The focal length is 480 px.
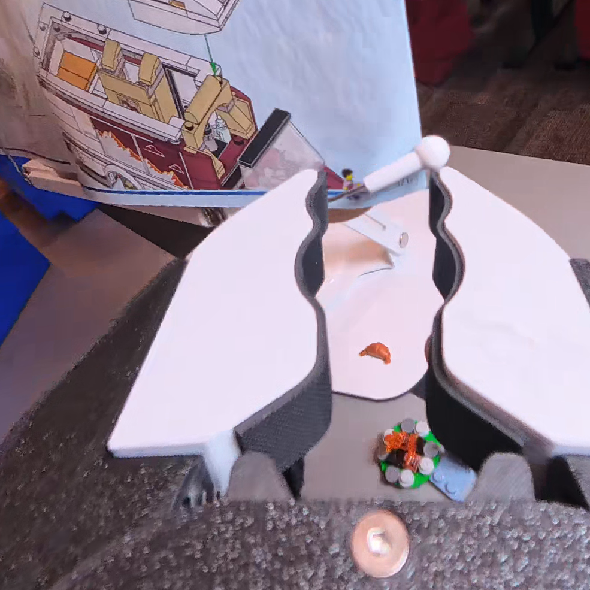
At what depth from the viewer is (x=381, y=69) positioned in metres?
0.121

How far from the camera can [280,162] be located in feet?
0.508

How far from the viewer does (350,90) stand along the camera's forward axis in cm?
12.8

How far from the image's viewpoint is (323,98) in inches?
5.25

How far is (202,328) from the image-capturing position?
86 millimetres

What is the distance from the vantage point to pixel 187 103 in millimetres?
157

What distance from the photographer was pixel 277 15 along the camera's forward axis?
124 mm
